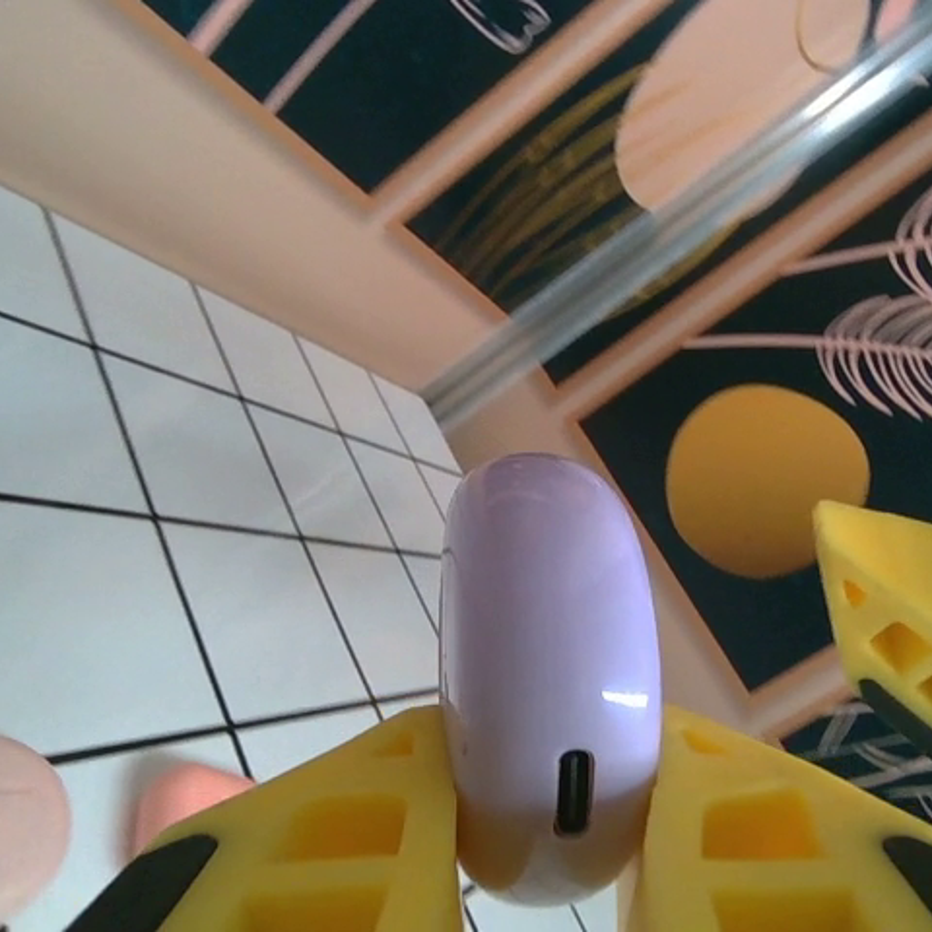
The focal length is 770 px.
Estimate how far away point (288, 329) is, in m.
0.612
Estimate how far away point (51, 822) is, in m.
0.204
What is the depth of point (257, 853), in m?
0.060
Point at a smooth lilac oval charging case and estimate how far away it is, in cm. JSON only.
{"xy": [550, 655], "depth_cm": 6.8}
